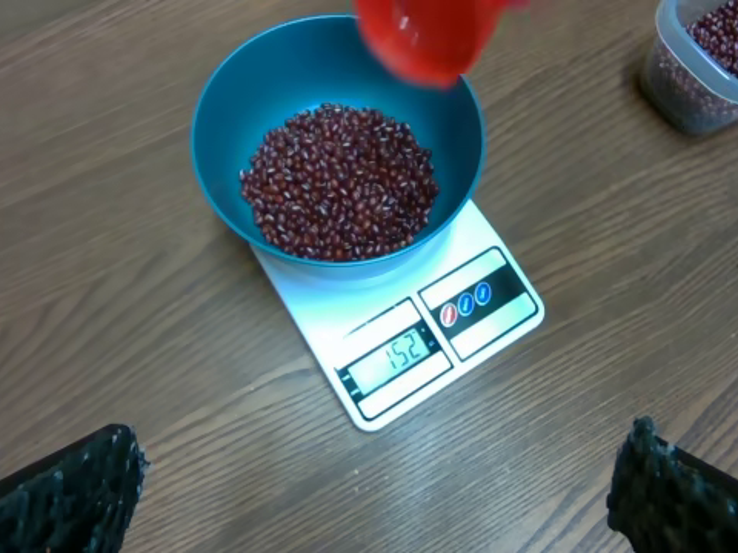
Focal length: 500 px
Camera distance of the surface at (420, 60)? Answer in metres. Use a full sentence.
In camera coordinates, the surface at (420, 60) has a depth of 0.232 metres.

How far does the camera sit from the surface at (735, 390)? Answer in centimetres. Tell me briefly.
The depth of the surface at (735, 390) is 34.0 centimetres.

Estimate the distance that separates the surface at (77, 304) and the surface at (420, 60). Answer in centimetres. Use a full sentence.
The vector from the surface at (77, 304) to the surface at (420, 60) has a length of 28.6 centimetres.

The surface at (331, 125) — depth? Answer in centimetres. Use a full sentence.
Along the camera's viewing axis, the surface at (331, 125) is 34.6 centimetres out.

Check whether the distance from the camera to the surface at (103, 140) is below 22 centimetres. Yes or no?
no

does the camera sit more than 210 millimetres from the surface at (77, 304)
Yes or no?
yes

